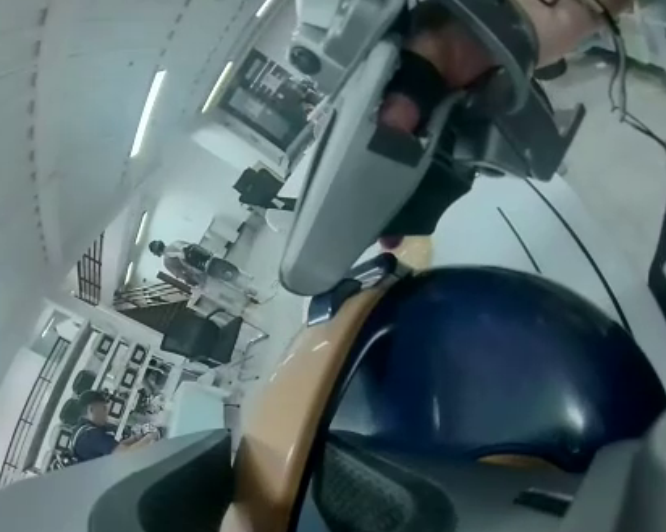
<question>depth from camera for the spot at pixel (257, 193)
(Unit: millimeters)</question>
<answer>Estimated at 2873 mm.</answer>
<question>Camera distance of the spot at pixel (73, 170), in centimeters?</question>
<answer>Depth: 178.6 cm.</answer>
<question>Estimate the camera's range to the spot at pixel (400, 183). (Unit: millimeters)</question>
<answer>Depth: 100 mm.</answer>
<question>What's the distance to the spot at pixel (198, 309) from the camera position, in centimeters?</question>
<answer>Somewhere near 341.8 cm.</answer>
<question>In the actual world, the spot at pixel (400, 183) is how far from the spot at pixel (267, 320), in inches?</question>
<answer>Approximately 109.8 in.</answer>
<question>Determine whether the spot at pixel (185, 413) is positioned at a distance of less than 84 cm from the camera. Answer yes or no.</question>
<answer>no</answer>
